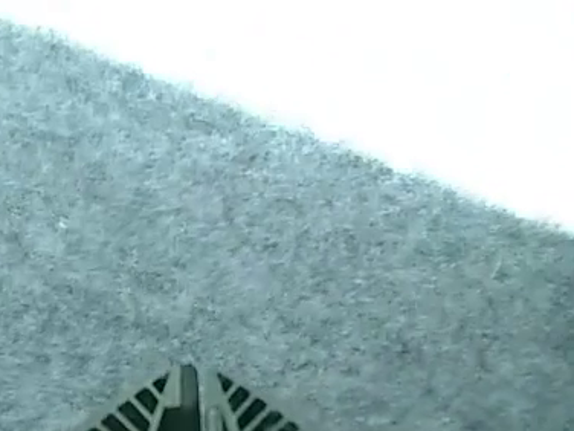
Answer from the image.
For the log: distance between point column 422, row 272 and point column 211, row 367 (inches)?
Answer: 3 inches
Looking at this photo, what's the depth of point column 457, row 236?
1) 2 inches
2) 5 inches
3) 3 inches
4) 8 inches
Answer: 4
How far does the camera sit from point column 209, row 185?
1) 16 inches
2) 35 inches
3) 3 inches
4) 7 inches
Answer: 4
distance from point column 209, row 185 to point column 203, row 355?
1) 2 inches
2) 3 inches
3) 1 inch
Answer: 1
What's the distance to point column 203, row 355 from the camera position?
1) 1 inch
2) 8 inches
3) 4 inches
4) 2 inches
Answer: 2
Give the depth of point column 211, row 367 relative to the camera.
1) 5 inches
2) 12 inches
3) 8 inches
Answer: 3
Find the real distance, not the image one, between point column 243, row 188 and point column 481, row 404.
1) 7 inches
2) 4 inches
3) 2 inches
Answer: 2
